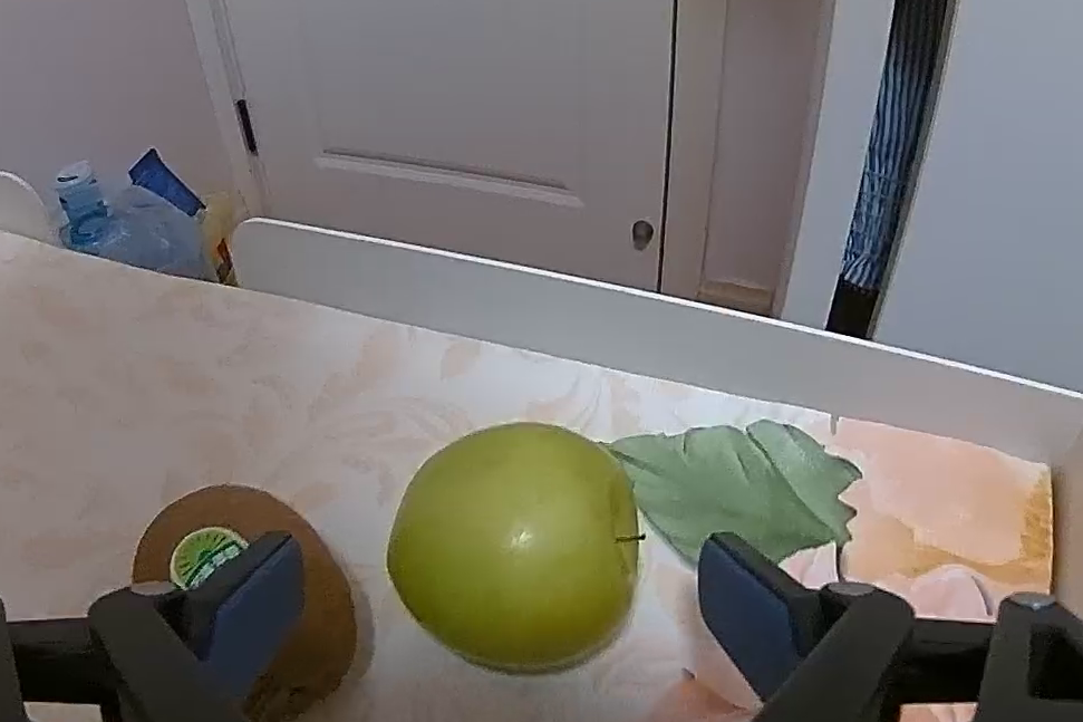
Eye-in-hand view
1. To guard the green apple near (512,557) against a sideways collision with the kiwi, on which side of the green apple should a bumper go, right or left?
left
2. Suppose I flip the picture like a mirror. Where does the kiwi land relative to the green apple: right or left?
right
